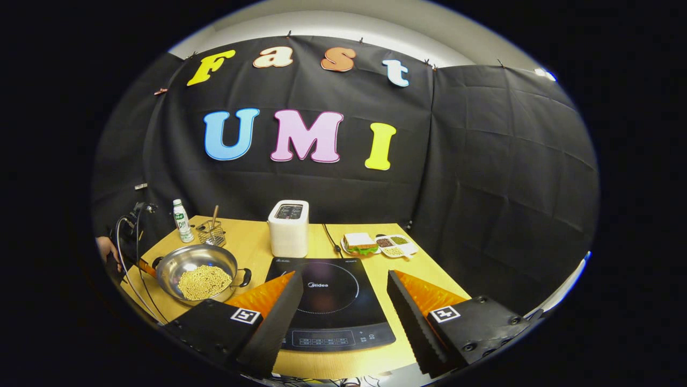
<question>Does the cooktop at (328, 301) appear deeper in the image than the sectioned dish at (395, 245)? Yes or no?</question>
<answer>no</answer>
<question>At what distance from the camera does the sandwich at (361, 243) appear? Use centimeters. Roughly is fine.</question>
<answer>Maybe 61 cm.</answer>
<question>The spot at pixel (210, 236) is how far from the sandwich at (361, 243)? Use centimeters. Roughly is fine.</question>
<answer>58 cm or so.</answer>
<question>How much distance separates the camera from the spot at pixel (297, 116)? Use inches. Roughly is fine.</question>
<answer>It's roughly 31 in from the lens.</answer>
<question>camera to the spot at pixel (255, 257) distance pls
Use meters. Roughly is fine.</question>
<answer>0.52 m.</answer>
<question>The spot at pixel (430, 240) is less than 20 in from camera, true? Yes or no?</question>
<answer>no</answer>
